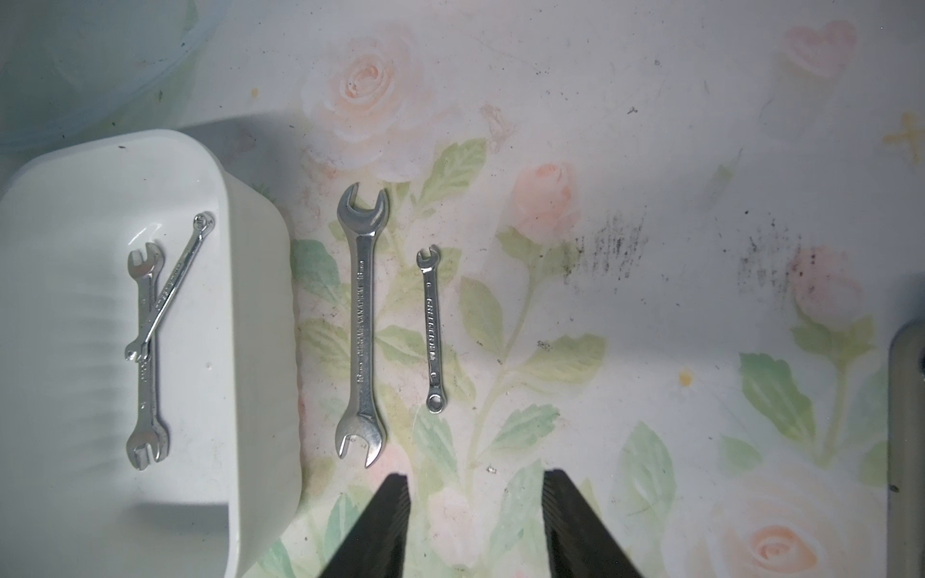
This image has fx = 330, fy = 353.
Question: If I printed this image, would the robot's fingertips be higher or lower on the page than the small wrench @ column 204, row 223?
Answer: Lower

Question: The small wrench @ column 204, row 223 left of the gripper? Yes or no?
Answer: Yes

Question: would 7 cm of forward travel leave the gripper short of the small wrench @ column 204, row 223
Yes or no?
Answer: Yes

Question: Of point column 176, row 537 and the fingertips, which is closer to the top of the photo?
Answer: The fingertips

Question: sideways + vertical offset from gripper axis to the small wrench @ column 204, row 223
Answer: Left: 19.8 cm; up: 2.5 cm

